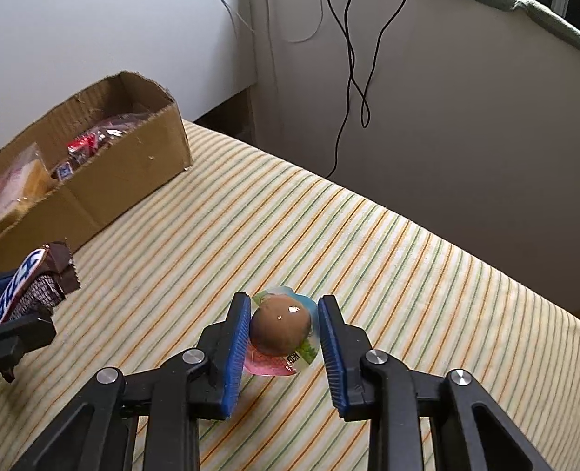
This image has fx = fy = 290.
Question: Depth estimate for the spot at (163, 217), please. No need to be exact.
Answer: Roughly 0.20 m.

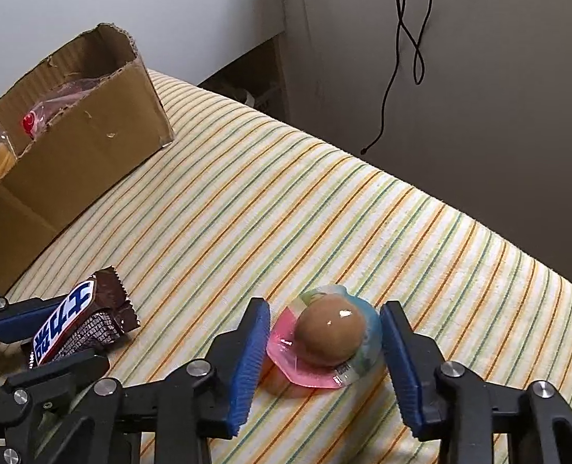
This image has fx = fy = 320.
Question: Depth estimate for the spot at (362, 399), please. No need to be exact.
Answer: Roughly 0.11 m.

